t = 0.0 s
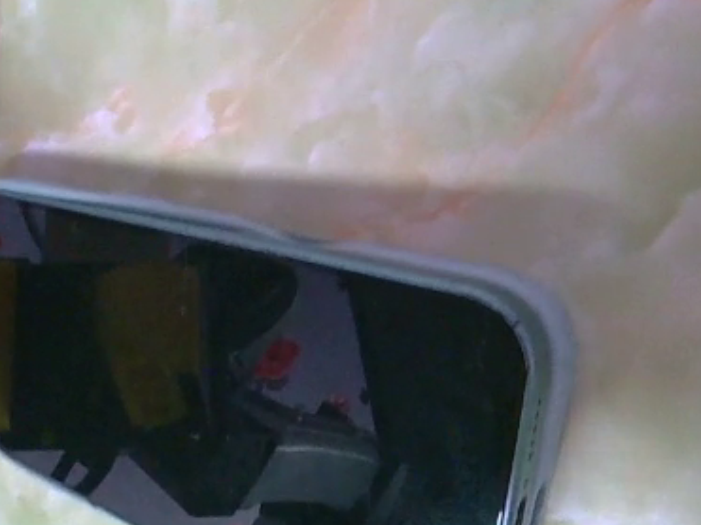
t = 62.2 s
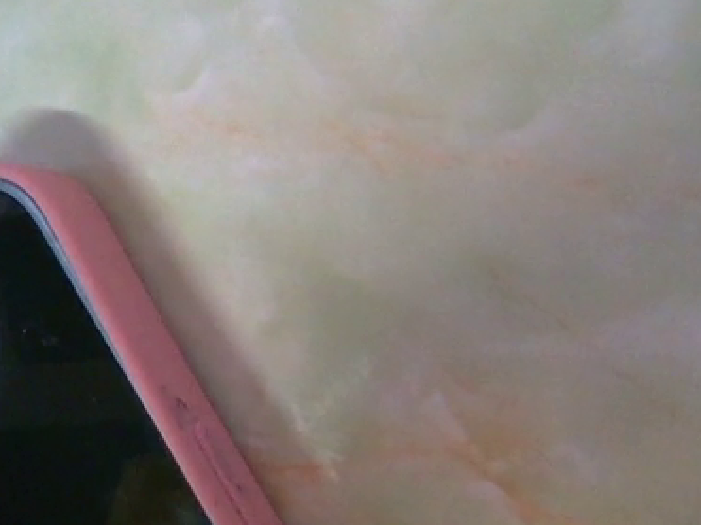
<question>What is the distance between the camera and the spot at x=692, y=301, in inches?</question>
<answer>about 3.0 inches</answer>
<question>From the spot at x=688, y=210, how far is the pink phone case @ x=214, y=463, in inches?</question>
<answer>about 2.5 inches</answer>
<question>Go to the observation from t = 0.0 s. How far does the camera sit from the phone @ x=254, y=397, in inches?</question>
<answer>about 5.3 inches</answer>
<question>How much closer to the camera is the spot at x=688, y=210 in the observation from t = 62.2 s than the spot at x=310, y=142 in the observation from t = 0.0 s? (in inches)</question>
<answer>2.7 inches</answer>
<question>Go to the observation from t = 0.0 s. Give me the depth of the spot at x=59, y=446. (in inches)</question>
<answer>about 6.8 inches</answer>
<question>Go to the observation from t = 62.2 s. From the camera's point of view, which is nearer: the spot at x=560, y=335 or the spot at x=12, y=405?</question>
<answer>the spot at x=560, y=335</answer>
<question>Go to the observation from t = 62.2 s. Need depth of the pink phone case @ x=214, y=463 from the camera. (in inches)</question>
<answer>about 3.8 inches</answer>
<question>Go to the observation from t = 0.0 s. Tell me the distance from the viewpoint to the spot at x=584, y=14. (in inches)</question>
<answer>about 4.6 inches</answer>
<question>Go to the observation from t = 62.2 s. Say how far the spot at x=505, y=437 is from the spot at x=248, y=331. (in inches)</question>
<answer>about 1.4 inches</answer>
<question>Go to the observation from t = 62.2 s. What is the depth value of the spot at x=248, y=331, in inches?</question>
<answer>about 3.9 inches</answer>
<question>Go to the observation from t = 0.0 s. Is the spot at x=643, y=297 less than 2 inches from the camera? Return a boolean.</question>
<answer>false</answer>
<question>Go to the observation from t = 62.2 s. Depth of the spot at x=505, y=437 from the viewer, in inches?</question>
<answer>about 3.3 inches</answer>
